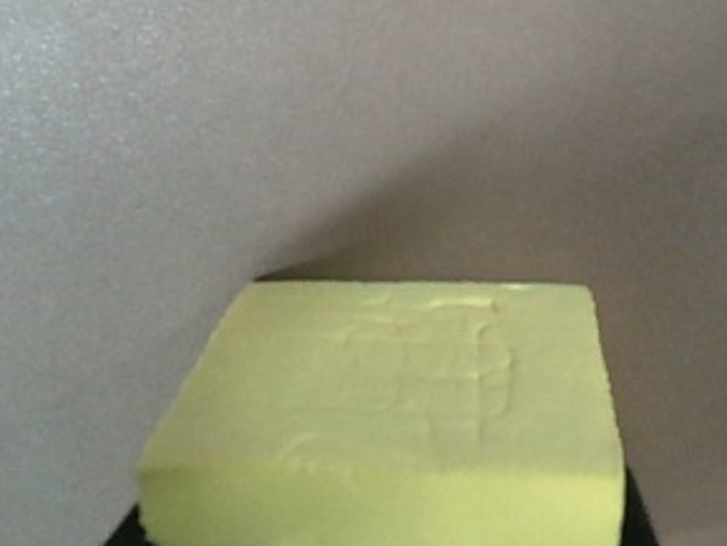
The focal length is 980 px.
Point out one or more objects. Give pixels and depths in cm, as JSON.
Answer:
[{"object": "yellow block", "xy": [381, 499], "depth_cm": 12.9}]

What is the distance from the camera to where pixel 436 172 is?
0.552 ft

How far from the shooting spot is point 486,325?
0.527 ft

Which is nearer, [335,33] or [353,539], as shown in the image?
[353,539]

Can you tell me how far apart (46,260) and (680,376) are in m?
0.118

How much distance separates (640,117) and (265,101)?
6.4 centimetres

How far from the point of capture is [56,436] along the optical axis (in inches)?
7.89

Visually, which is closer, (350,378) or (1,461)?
(350,378)

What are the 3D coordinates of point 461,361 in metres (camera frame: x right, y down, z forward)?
(0.015, 0.013, 0.151)

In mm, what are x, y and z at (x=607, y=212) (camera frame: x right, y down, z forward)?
(43, -10, 167)

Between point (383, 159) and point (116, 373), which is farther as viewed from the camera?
point (116, 373)

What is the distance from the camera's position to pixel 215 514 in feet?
0.434

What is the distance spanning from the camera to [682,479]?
186 mm

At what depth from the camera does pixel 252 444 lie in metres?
0.133

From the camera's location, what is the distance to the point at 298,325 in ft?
0.536

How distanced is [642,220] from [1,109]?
11.4 centimetres

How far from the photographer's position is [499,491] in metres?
0.126

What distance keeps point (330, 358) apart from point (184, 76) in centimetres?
5.5
